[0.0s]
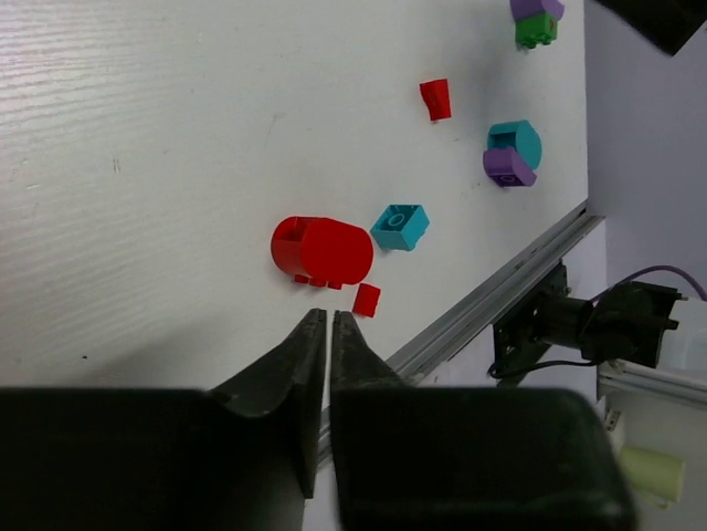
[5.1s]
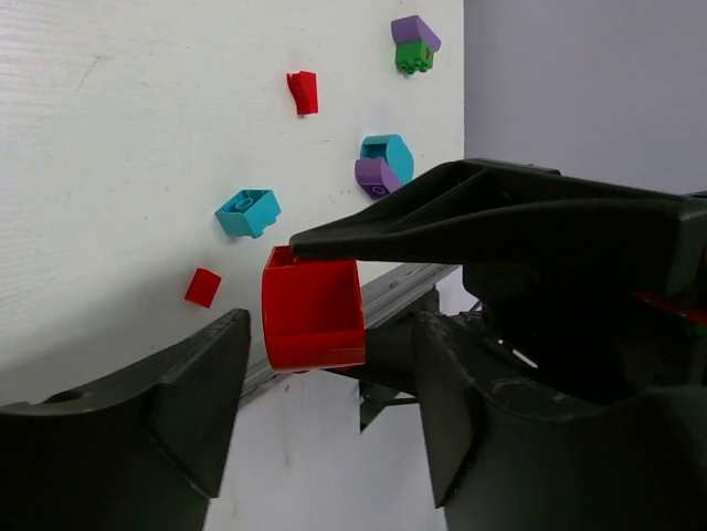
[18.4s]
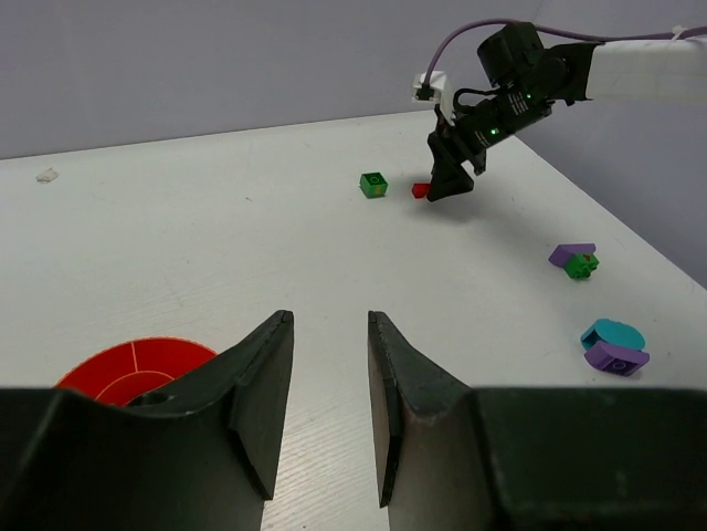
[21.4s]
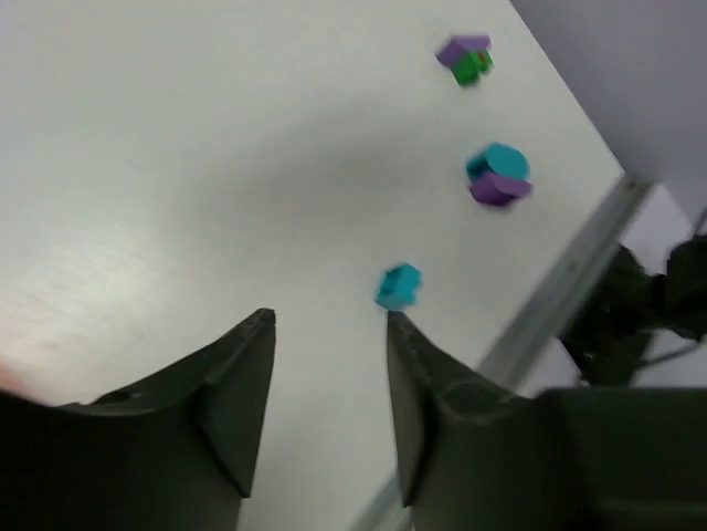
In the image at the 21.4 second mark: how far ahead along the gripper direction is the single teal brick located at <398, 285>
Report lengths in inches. 5 inches.
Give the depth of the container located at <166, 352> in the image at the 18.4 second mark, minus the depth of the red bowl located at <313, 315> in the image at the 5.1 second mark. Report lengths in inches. 8 inches.
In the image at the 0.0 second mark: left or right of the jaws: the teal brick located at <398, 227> Right.
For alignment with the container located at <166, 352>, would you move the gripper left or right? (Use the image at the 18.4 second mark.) Left.
